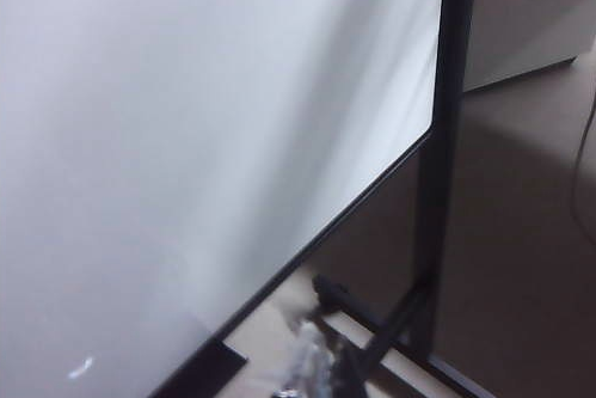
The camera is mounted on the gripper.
Horizontal alignment with the whiteboard near x=214, y=23 requires moving which way, left or right?
Left, judging by the image.
What advance is still needed to bring the fingertips level with the whiteboard near x=214, y=23? Answer in cm.
Estimated 23.2 cm.
